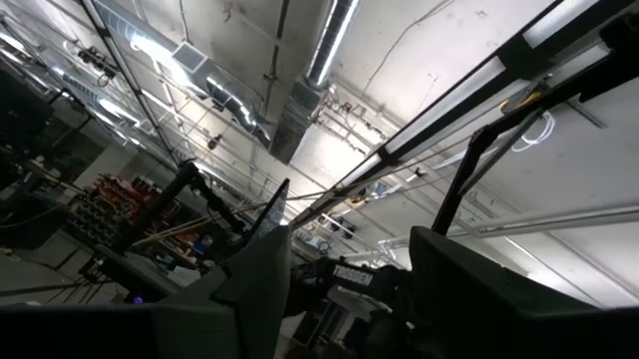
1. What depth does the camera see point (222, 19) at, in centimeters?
approximately 319.6 centimeters
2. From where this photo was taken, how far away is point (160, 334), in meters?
approximately 0.035 meters
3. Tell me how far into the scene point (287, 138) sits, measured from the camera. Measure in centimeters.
approximately 391.6 centimeters
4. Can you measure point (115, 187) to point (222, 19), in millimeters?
approximately 3241 millimeters
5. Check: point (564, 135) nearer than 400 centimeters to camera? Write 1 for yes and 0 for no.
1
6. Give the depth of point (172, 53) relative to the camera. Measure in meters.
approximately 3.469 meters
